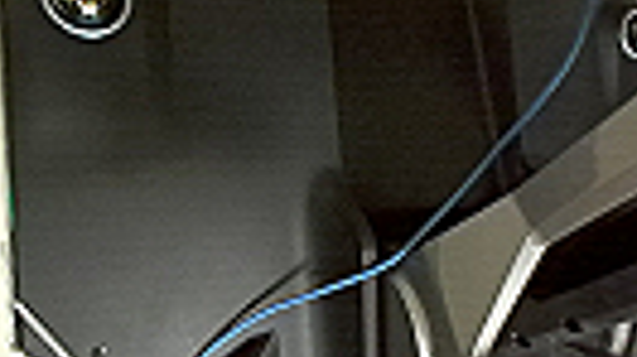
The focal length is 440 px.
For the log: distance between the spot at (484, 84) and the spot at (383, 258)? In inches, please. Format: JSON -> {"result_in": 9.5}
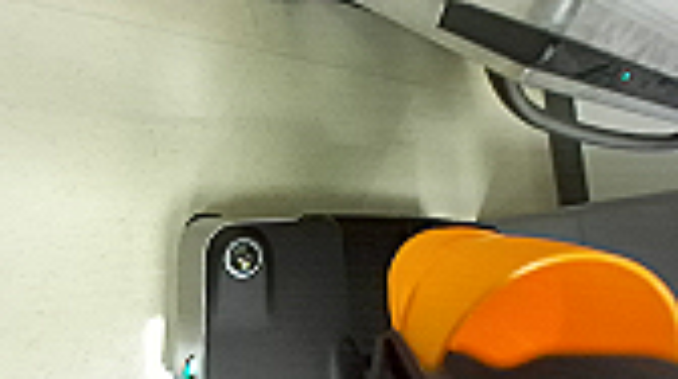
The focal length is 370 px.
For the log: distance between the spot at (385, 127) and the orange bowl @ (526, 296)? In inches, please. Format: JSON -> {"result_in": 36.9}
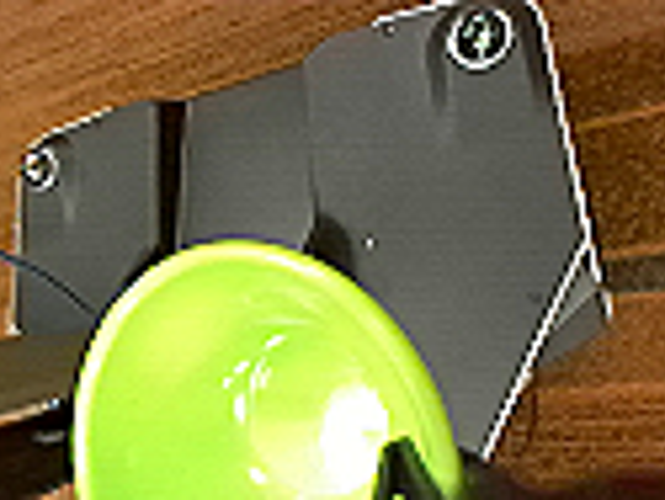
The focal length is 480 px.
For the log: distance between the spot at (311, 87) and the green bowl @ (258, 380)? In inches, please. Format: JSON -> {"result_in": 15.4}
